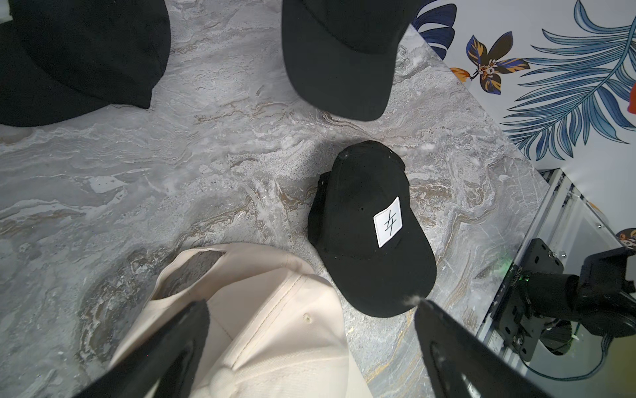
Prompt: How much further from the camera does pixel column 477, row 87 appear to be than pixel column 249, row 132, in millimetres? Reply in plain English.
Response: From the camera, pixel column 477, row 87 is more distant than pixel column 249, row 132 by 217 millimeters.

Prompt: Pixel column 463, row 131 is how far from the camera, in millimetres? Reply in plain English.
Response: In camera coordinates, pixel column 463, row 131 has a depth of 460 millimeters.

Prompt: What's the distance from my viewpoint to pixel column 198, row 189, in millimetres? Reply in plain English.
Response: From the lens, pixel column 198, row 189 is about 292 millimeters away.

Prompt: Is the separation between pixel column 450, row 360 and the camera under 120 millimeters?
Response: Yes.

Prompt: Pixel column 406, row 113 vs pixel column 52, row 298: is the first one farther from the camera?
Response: Yes.

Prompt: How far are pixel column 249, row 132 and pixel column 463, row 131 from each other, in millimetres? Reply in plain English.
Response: The distance separating pixel column 249, row 132 and pixel column 463, row 131 is roughly 426 millimeters.

